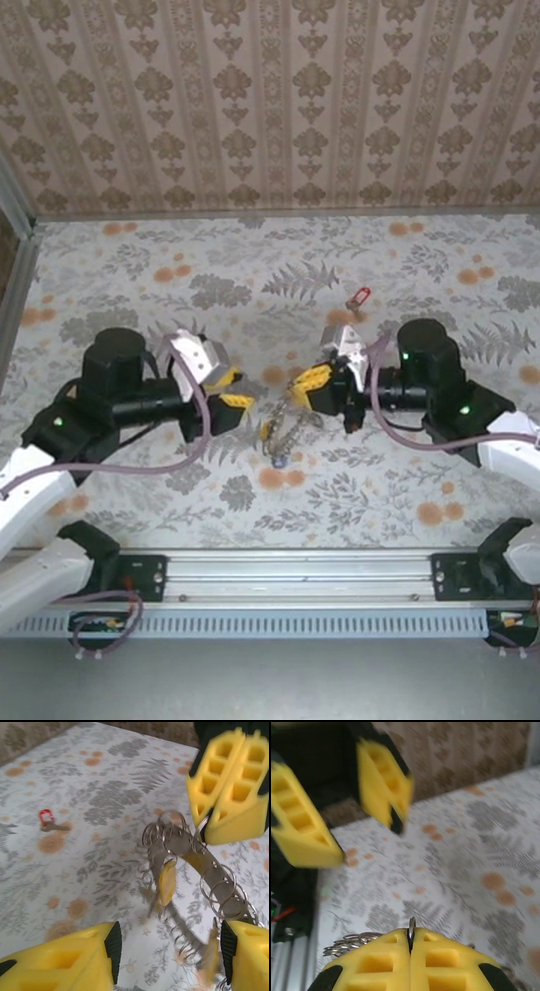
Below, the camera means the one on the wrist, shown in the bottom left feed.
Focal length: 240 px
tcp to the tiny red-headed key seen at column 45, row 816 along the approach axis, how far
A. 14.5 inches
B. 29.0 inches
A.
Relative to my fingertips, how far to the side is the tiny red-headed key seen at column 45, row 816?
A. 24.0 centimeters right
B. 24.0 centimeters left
B.
